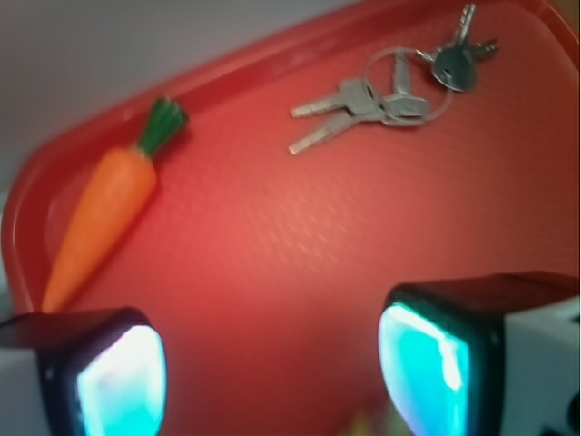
distance camera the spot at pixel (264, 80)
I need it in mm. Roughly is fine. Say it as you would aloud.
One hundred seventy-six millimetres

Estimate depth: the spot at pixel (230, 336). I need it in mm. Roughly is fine. Say it as you would aloud.
One hundred fifty-six millimetres

Less than 400 millimetres from the camera: is that where the spot at pixel (286, 77) is?
Yes

camera to the spot at pixel (493, 98) distance pls
I need it in mm. Roughly is fine. Say it as you would aloud.
One hundred seventy-four millimetres

The spot at pixel (256, 213) closer than 100 millimetres to the lens?
No

Depth to the spot at pixel (25, 306), please. I need it in mm. Roughly is fine. Say it as you would aloud.
One hundred forty-nine millimetres

